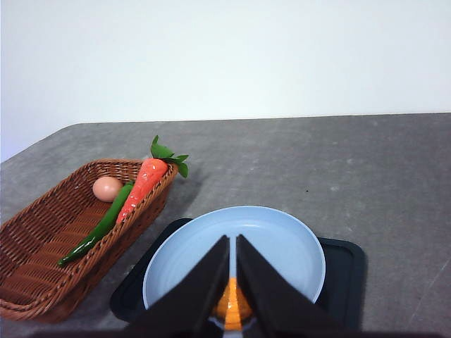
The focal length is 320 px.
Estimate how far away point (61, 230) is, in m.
0.500
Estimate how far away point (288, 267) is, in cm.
35.5
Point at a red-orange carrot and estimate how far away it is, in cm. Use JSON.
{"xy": [143, 179], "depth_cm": 47.6}
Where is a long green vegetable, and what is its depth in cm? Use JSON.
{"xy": [99, 229], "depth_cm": 44.2}
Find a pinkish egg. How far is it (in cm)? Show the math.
Pixel: (107, 189)
Endpoints: (99, 199), (112, 177)
Size in the image = √((112 − 99)² + (199 − 177)²) = 26 px
Real size ≈ 4.2 cm
Depth = focal length × real size / size in the image = 320 × 4.2 / 26 = 51.7 cm
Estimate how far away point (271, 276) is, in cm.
8.7
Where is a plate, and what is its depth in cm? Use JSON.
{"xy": [282, 243], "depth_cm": 38.2}
